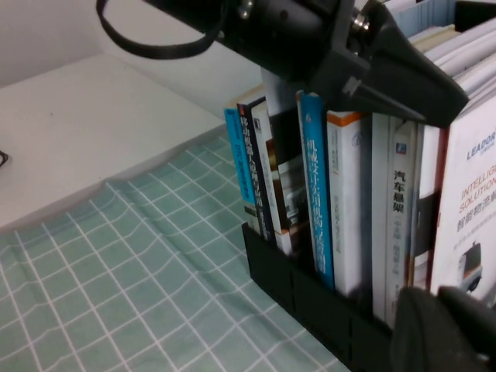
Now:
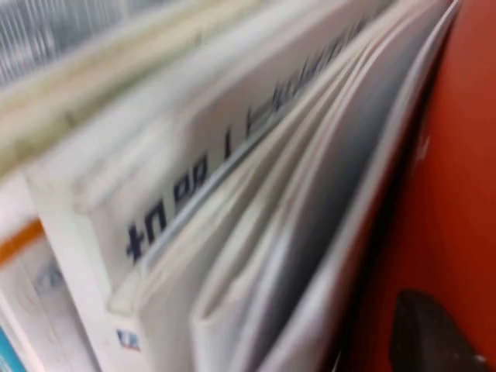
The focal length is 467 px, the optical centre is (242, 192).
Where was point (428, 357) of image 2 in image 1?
on the gripper
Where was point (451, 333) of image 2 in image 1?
on the gripper
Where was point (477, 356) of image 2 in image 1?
on the gripper
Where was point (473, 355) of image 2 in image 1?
on the gripper
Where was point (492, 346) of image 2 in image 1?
on the gripper
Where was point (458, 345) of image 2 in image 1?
on the gripper
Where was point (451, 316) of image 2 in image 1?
on the gripper
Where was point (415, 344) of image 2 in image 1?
on the gripper
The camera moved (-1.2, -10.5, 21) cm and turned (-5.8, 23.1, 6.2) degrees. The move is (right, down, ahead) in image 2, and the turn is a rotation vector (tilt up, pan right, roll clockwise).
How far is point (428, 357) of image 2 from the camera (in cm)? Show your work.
In image 1: it moves with the camera, so can't triangulate
Depth: about 8.3 cm
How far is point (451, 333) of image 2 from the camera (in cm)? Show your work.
In image 1: it moves with the camera, so can't triangulate
Depth: about 9.0 cm
